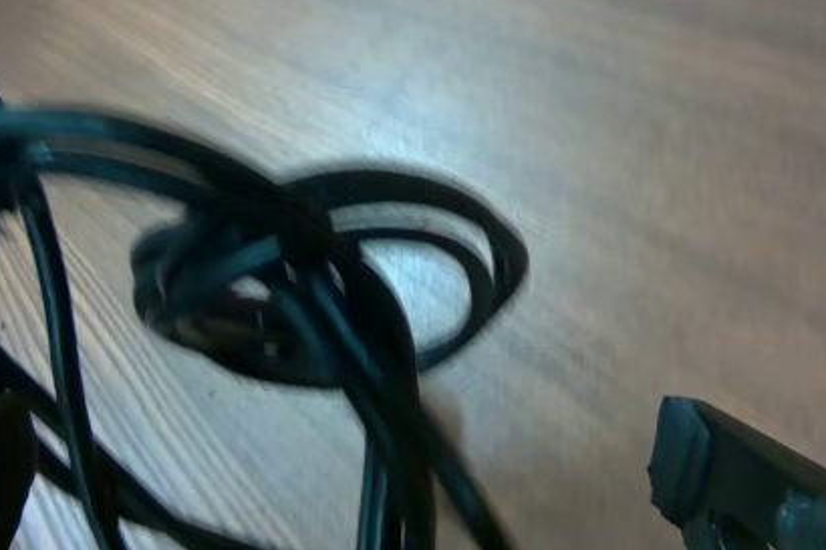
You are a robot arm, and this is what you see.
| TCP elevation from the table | 0.169 meters |
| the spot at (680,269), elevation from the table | 0.000 meters |
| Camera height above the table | 0.259 meters |
